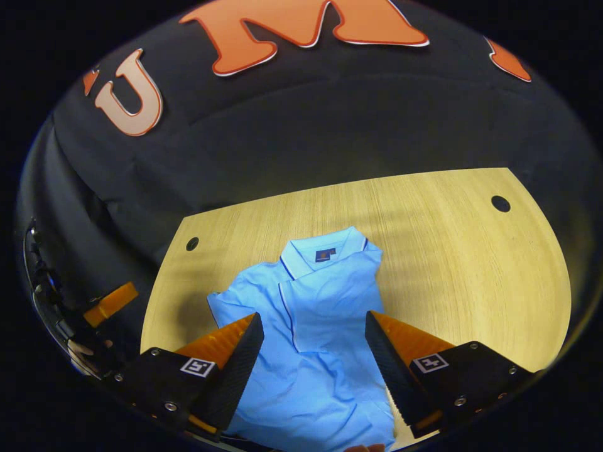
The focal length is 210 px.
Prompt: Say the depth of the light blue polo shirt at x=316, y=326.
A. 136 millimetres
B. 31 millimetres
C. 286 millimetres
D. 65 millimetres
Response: C

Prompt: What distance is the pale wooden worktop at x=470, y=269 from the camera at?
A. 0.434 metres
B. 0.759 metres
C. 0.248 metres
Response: C

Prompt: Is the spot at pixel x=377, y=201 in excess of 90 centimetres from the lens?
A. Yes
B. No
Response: B

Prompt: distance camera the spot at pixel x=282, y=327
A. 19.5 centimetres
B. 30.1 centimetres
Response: B

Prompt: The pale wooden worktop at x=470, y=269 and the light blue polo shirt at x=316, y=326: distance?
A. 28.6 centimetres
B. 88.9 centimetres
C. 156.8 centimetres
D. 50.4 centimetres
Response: A

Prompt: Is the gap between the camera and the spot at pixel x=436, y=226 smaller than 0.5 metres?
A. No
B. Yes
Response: B

